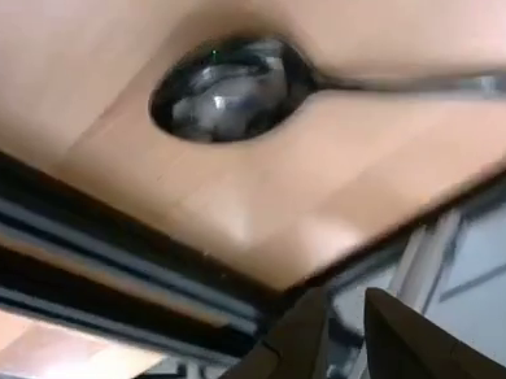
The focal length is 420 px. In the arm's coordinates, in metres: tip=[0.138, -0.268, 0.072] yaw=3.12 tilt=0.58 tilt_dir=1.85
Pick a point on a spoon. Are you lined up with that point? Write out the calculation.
Spoon: at (236, 97)
Where the gripper would land: (279, 104)
Error right in the picture ≈ -0.016 m
Error up in the picture ≈ 0.005 m
Picture right, in the arm's axes = (cos(yaw), sin(yaw)) = (cos(3.12), sin(3.12)) = (-1.000, 0.022)
Picture up, in the arm's axes = (-sin(yaw), cos(yaw)) = (-0.022, -1.000)
Move = error right × picture right + error up × picture up = -0.016 × (-1.000, 0.022) + 0.005 × (-0.022, -1.000) = (0.016, -0.005) m
New position = tip + move = (0.138, -0.268) + (0.016, -0.005) = (0.154, -0.273) m
Length of the move = √(0.016² + (-0.005)²) = 0.017 m
Lined up (within 0.02 m)? 0.017 < 0.02, so yes
